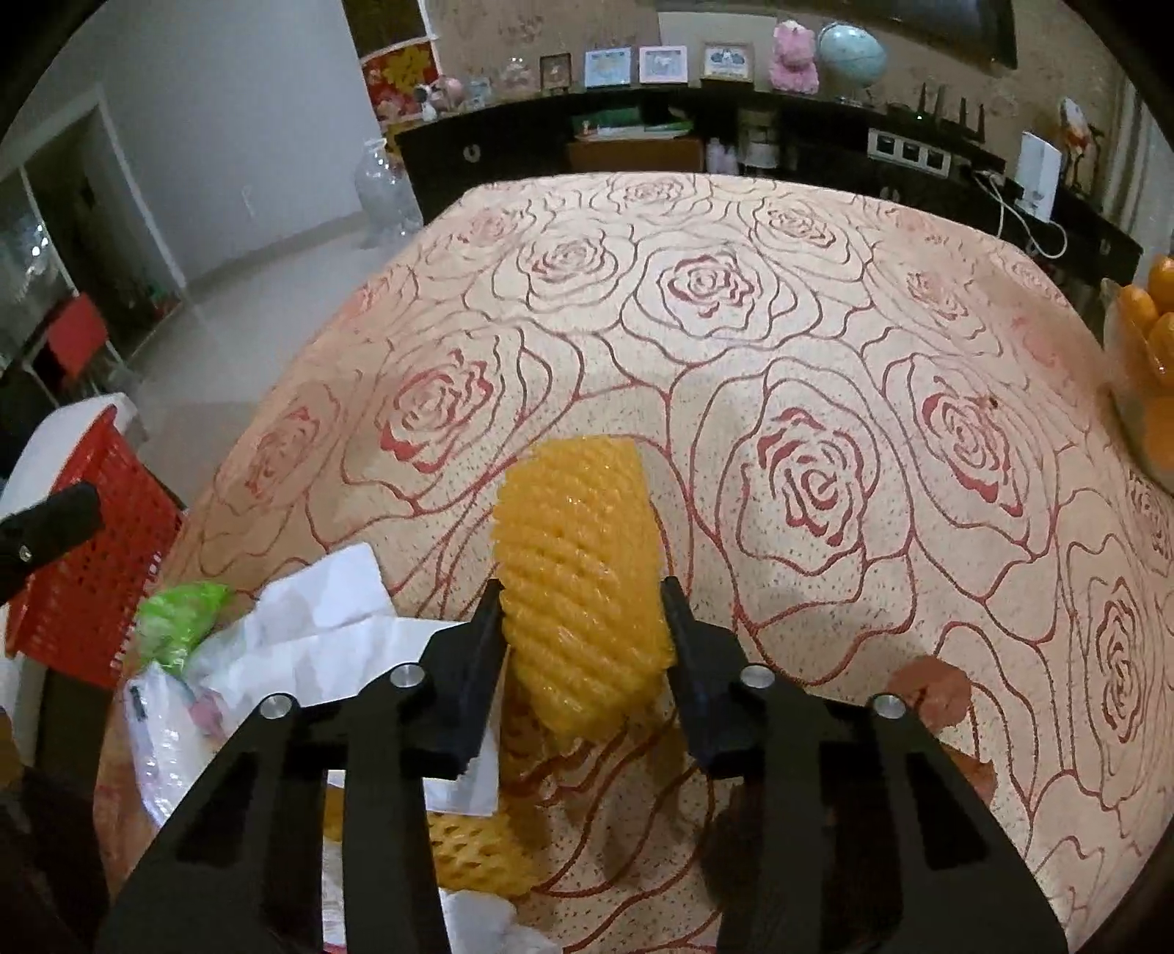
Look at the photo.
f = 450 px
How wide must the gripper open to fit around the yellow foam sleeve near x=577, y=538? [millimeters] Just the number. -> 39
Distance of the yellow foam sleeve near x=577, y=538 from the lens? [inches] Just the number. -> 4.3
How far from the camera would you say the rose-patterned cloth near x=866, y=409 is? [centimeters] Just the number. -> 17.0
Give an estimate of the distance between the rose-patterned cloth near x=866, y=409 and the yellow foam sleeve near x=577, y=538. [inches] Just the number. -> 5.8
